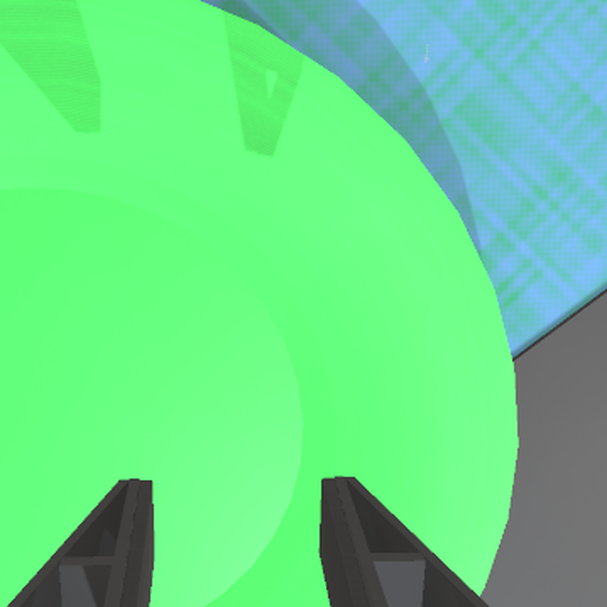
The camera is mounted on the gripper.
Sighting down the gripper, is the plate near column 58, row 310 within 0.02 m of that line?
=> no
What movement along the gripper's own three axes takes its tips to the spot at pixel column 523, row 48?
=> 0.067 m right, 0.073 m up, 0.066 m forward
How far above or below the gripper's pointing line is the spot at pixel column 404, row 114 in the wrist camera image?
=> 0.058 m up
